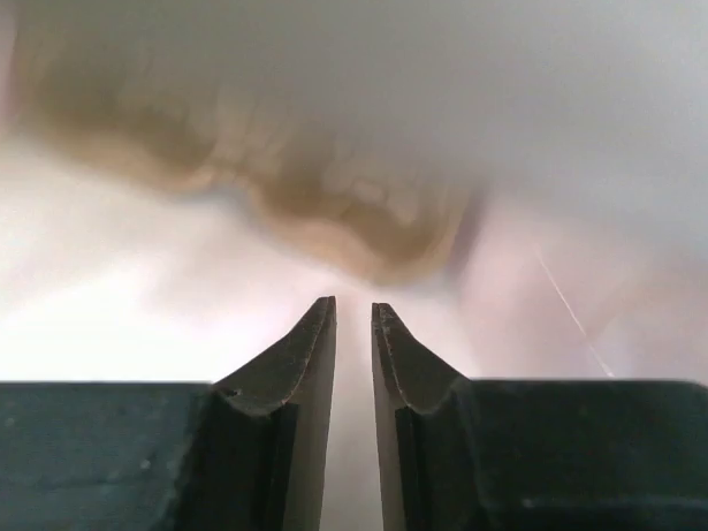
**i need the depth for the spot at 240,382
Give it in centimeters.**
8.1

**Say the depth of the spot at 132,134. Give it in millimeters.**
211

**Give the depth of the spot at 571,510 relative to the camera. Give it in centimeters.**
2.9

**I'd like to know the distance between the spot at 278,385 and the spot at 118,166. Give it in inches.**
7.0

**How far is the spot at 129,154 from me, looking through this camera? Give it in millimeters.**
212

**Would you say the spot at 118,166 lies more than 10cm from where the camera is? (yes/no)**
yes

